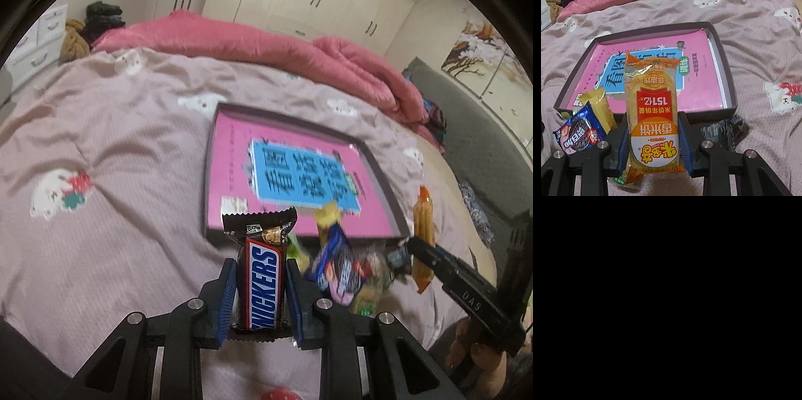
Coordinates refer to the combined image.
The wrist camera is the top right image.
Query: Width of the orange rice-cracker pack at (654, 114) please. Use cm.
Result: For the orange rice-cracker pack at (654, 114), the width is 3.5cm.
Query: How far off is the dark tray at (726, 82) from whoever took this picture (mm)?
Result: In camera coordinates, the dark tray at (726, 82) has a depth of 212mm.
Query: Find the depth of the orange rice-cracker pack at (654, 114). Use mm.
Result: Measured from the camera, the orange rice-cracker pack at (654, 114) is 100mm away.
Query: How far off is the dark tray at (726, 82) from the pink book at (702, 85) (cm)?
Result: The pink book at (702, 85) and the dark tray at (726, 82) sit about 4.0cm from each other.
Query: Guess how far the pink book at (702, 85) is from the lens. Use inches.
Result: The range from the camera to the pink book at (702, 85) is 9.1in.
